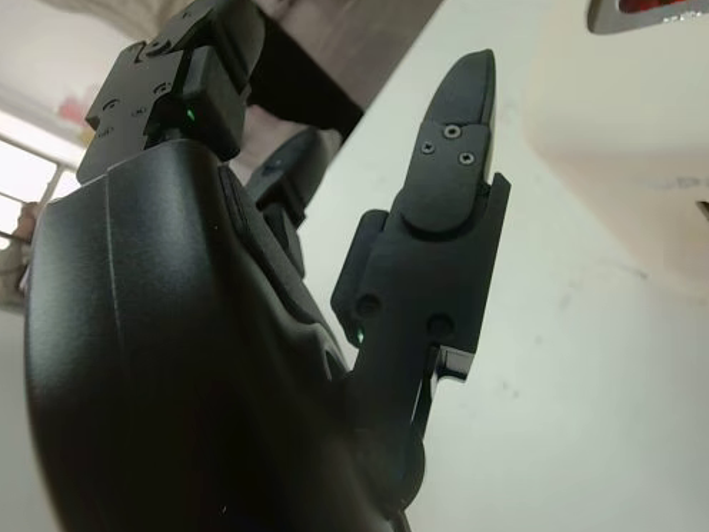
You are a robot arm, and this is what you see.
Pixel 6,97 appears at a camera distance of 319.1 centimeters.
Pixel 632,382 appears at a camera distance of 25.1 centimeters.
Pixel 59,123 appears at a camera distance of 341.2 centimeters.
